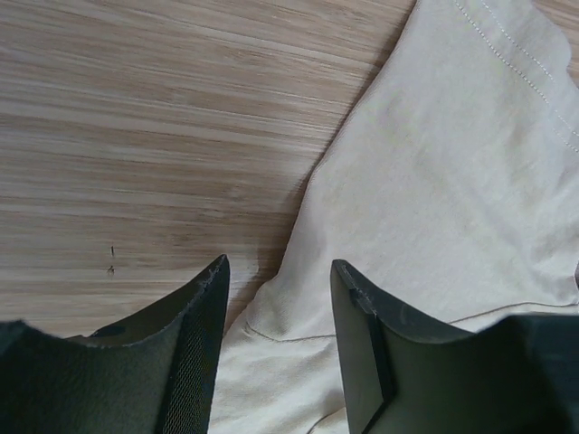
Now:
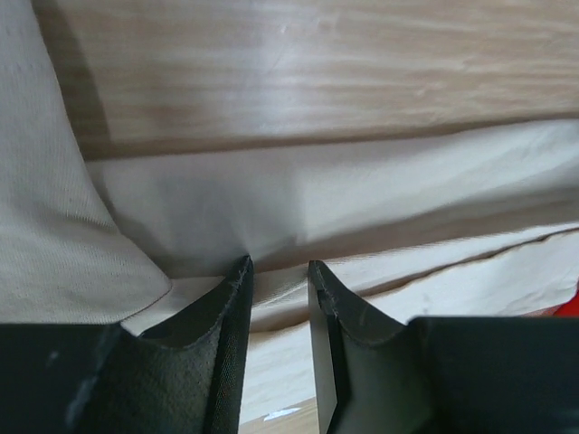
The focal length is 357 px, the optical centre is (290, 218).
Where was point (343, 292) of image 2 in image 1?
on the gripper
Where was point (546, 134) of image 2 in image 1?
out of view
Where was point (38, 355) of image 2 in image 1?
on the gripper
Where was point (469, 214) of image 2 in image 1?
out of view
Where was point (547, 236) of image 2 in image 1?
out of view
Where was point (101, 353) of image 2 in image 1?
on the gripper
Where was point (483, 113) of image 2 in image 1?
out of view
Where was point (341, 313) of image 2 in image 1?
on the gripper
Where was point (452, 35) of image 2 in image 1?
out of view
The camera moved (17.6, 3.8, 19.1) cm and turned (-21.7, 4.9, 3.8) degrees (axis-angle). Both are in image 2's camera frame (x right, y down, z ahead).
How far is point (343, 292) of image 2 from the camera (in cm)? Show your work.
Same point in image 1: it moves with the camera, so can't triangulate
Estimated depth ≈ 10.2 cm
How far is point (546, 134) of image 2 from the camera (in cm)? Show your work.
Same point in image 1: out of view, so can't triangulate
Estimated depth ≈ 18.2 cm
